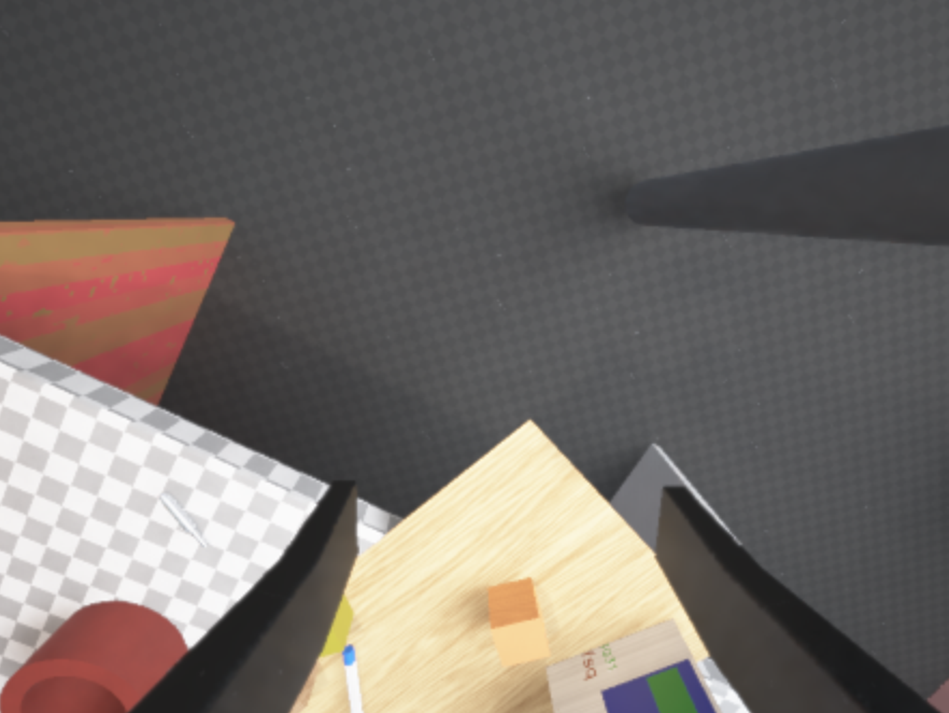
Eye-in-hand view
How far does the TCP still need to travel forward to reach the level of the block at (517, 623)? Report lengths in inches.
Approximately 6.7 in.
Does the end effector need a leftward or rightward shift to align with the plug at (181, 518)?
Left.
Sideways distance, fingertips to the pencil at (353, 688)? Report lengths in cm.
11.1 cm to the left.
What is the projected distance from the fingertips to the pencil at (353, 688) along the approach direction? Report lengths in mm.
Approximately 198 mm.
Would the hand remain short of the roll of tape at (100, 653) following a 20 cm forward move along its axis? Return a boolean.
False
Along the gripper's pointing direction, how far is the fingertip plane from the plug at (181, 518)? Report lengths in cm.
Approximately 19.1 cm.
